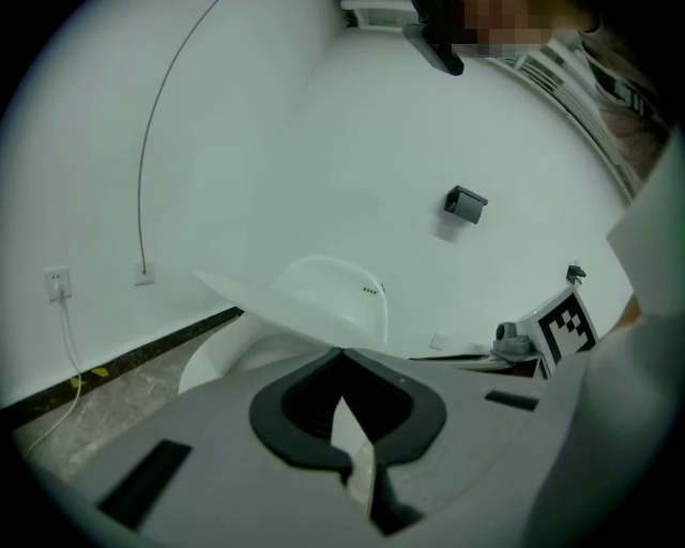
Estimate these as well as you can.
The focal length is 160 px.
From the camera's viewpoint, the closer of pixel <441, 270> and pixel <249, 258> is pixel <441, 270>.
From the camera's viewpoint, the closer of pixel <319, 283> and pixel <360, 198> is pixel <319, 283>.
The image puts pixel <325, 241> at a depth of 85.6 cm.
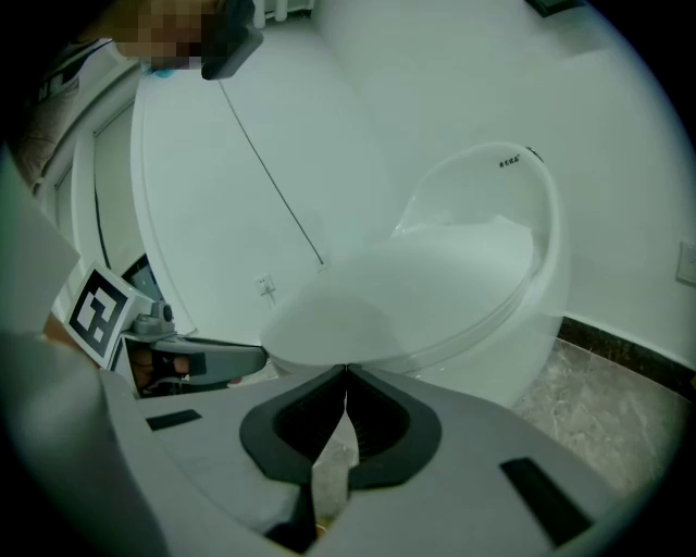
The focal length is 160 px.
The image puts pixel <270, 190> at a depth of 78.1 cm.
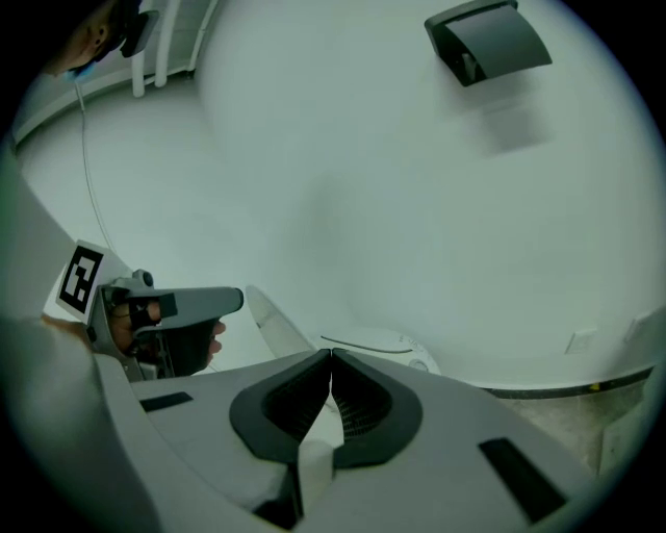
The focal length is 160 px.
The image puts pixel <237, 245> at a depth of 83.5 cm.
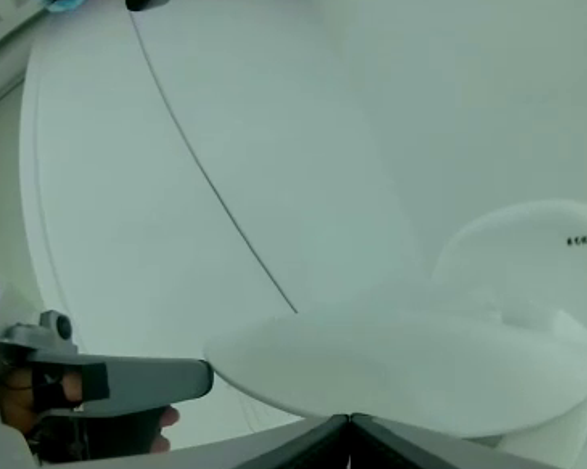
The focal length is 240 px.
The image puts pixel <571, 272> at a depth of 18.5 cm.
